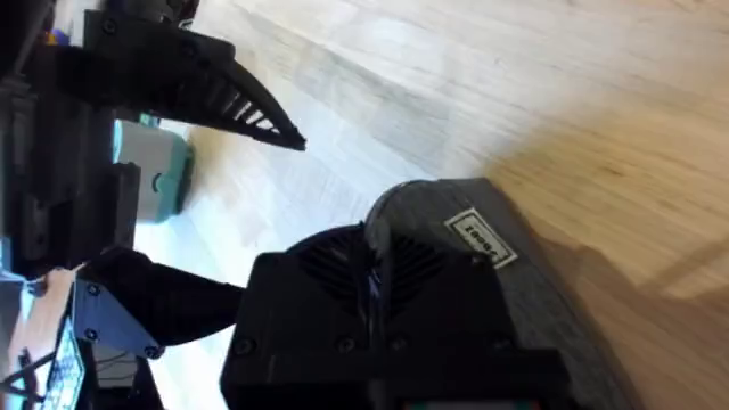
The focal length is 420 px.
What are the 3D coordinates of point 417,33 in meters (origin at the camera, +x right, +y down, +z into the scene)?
(0.038, -0.131, 0.330)

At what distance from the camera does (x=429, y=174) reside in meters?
0.303

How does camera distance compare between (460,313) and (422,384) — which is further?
(460,313)

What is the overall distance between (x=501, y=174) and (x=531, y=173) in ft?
0.062

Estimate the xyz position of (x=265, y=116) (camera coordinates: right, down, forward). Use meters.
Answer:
(-0.051, -0.041, 0.205)

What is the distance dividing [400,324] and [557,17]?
0.742 ft

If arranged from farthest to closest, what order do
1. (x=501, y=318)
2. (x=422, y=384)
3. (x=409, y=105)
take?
(x=409, y=105)
(x=501, y=318)
(x=422, y=384)

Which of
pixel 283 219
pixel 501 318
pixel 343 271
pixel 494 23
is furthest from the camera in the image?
pixel 283 219

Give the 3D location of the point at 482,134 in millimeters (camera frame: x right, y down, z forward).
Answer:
(75, -43, 278)

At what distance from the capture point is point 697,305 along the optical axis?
19.1cm

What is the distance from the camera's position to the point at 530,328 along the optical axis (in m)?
0.208

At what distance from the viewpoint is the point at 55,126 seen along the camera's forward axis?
187 millimetres

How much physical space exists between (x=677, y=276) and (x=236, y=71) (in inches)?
9.02

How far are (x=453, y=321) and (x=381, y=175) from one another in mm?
225

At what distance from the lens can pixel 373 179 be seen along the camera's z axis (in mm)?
342

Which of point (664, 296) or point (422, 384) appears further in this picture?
point (664, 296)

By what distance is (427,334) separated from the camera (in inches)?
4.45

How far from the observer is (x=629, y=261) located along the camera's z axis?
211 millimetres

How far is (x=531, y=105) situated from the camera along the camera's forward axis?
257 mm

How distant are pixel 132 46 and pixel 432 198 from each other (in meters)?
0.166

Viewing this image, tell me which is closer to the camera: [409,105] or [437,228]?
[437,228]

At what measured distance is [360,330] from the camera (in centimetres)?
11.6

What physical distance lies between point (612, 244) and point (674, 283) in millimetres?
31
